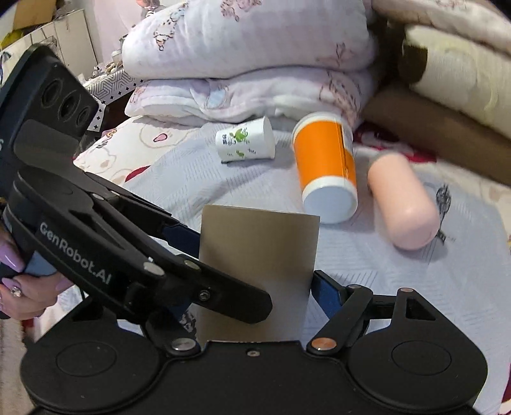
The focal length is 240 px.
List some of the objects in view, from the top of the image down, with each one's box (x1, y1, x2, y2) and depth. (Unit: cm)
folded white quilt: [123, 0, 377, 79]; 33.2 cm
white paper cup: [111, 49, 122, 64]; 111.2 cm
folded white quilt: [126, 67, 379, 126]; 34.4 cm
orange paper cup: [293, 112, 358, 224]; 25.8 cm
white paper cup: [216, 117, 275, 162]; 32.0 cm
pink bottle: [368, 153, 440, 250]; 18.8 cm

